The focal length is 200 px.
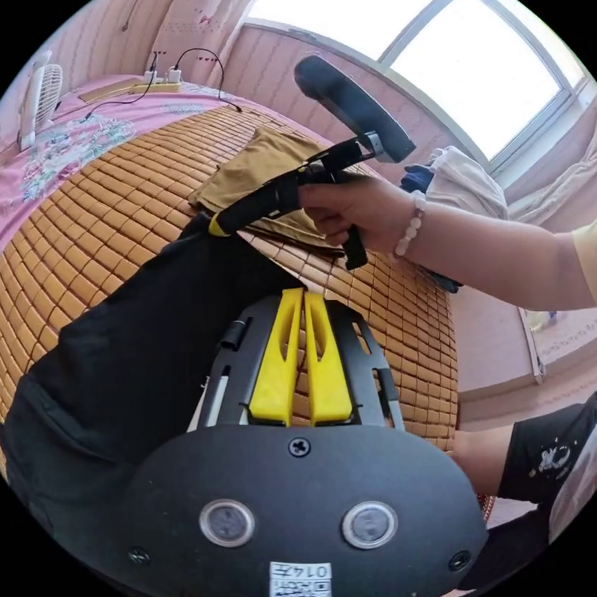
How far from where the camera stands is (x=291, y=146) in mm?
465

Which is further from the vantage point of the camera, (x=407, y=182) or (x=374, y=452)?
(x=407, y=182)

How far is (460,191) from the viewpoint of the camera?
291 mm

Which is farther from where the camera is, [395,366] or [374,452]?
[395,366]

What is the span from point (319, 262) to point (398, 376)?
257mm

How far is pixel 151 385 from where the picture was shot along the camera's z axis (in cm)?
17.7

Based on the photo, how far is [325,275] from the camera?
352 millimetres

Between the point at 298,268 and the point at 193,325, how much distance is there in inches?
7.48

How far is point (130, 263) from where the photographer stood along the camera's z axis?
0.222 metres

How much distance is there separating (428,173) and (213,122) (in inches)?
24.95

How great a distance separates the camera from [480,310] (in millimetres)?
1154

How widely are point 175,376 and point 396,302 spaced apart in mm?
426

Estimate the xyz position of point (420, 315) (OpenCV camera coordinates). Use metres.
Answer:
(0.295, 0.043, 0.434)

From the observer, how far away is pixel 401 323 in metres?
0.392

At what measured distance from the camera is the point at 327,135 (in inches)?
45.01

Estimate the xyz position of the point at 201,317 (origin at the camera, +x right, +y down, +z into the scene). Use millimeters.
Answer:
(-120, 24, 232)

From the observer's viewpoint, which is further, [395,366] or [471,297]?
[471,297]

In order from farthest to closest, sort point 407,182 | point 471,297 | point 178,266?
1. point 471,297
2. point 407,182
3. point 178,266

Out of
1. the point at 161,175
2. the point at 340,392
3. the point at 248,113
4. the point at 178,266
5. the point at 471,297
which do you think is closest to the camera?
the point at 340,392

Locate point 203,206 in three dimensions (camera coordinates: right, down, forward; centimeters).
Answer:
(-16.2, -15.4, 29.9)

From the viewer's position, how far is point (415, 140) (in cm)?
92.9

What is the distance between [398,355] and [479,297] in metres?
1.495

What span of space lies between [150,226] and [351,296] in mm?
361
